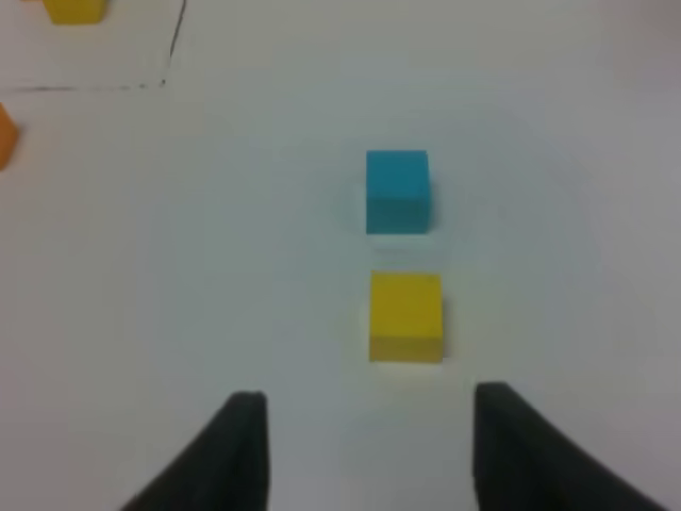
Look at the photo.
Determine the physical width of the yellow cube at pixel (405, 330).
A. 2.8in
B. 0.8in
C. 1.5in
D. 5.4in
C
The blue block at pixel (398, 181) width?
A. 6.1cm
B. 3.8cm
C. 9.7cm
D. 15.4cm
B
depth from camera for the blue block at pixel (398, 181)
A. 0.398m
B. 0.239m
A
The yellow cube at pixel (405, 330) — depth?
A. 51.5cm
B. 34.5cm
B
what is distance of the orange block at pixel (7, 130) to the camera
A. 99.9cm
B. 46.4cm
B
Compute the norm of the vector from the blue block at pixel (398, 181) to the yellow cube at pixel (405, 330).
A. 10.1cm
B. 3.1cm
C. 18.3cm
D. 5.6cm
A
